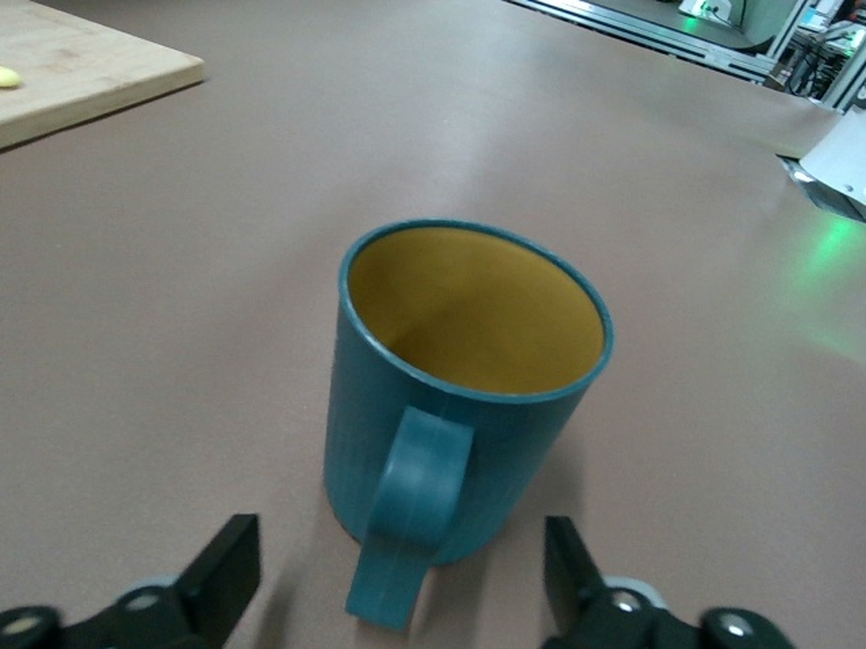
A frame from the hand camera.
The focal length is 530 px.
1. Looking at the image, does the cup at [474, 338] sit to the right of the end effector?
yes
2. What's the remaining forward stroke to the cup at [474, 338]? Measure in cm. A rough figure will do. Number only.
4
